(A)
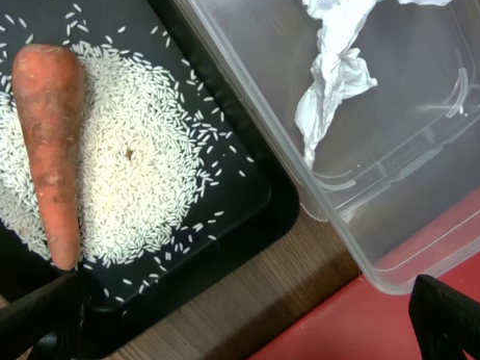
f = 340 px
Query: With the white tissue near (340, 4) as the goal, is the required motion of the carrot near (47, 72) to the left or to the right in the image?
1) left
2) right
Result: 2) right
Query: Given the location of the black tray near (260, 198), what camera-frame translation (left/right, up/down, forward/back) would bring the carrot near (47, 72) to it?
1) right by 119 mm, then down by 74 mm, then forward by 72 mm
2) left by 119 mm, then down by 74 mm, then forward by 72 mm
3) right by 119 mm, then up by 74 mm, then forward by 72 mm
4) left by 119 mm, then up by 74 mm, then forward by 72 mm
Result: 1) right by 119 mm, then down by 74 mm, then forward by 72 mm
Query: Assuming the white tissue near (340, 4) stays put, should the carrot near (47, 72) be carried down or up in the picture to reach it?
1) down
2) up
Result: 2) up
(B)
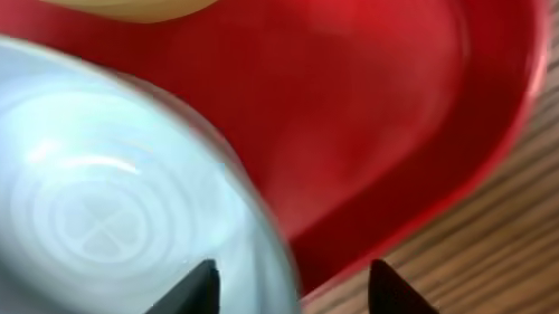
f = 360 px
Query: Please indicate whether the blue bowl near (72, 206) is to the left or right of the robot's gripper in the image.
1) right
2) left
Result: 2) left
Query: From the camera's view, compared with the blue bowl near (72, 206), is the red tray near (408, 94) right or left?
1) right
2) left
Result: 1) right
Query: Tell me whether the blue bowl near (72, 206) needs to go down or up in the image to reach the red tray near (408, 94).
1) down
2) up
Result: 2) up
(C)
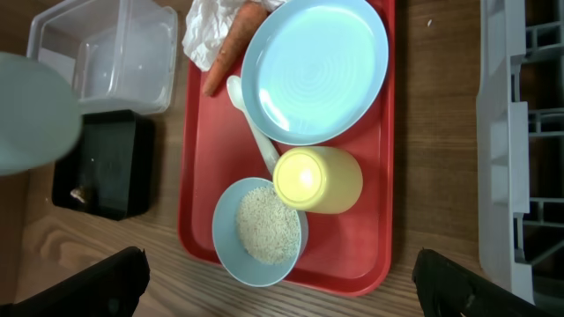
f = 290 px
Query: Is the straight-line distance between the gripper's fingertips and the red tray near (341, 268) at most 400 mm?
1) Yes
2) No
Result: 1) Yes
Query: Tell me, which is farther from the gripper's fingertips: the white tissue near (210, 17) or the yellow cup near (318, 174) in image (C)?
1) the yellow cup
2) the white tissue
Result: 2) the white tissue
